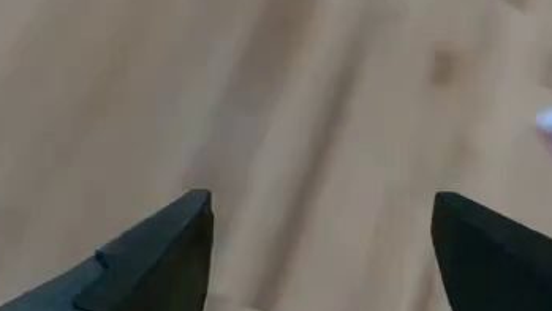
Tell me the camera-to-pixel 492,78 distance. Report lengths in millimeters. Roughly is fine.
It's 416 mm away.
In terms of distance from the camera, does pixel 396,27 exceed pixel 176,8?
Yes
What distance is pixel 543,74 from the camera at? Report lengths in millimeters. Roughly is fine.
Estimated at 434 mm.
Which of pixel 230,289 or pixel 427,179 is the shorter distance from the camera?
Pixel 230,289.
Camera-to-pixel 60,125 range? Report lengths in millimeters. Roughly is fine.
The depth is 302 mm.
